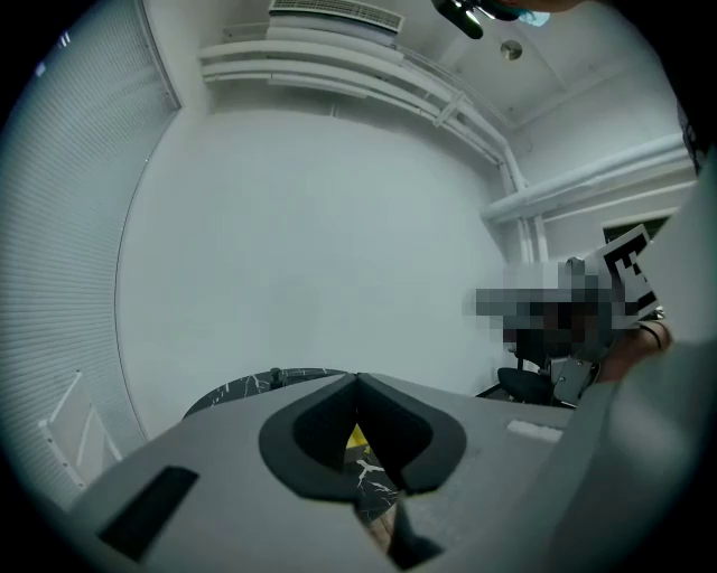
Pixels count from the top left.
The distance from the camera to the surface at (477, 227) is 58 in.
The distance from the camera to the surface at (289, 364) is 35 in.
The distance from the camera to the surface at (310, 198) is 38 in.
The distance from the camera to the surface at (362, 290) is 42 in.
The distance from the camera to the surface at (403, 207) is 47 in.
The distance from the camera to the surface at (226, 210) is 32 in.
